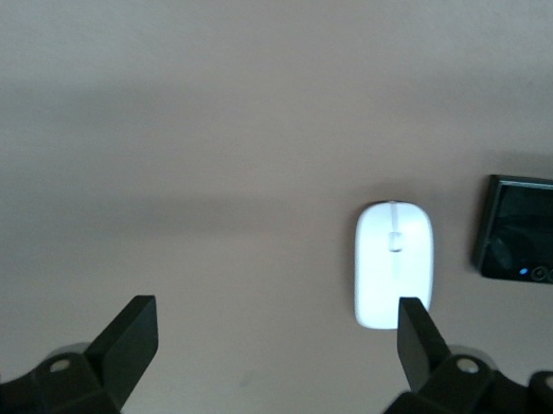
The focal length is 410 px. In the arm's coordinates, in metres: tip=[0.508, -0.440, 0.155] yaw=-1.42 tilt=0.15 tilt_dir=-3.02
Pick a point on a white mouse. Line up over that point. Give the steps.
White mouse: pixel (395, 241)
Where the gripper would land: (290, 195)
Offset right in the image: about 0.078 m
Offset up in the image: about -0.030 m
Image right, in the arm's axes = (cos(yaw), sin(yaw)) = (cos(-1.42), sin(-1.42)) = (0.150, -0.989)
Image up, in the arm's axes = (-sin(yaw), cos(yaw)) = (0.989, 0.150)
Move = offset right * image right + offset up * image up = 0.078 * (0.150, -0.989) + (-0.030) * (0.989, 0.150) = (-0.018, -0.082) m
Goal = tip + move = (0.508, -0.440) + (-0.018, -0.082) = (0.490, -0.522) m
Length of the move = sqrt((-0.018)^2 + (-0.082)^2) = 0.084 m
Lined up already (within 0.02 m)? 0.084 >= 0.02, so no
